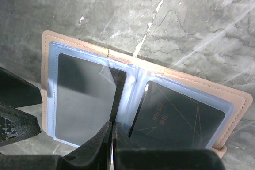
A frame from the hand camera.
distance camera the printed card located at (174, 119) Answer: 12.2 cm
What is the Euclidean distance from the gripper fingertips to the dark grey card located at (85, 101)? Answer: 3.2 cm
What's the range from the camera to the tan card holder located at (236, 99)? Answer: 11.2 cm
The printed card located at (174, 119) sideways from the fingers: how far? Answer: right 4.2 cm
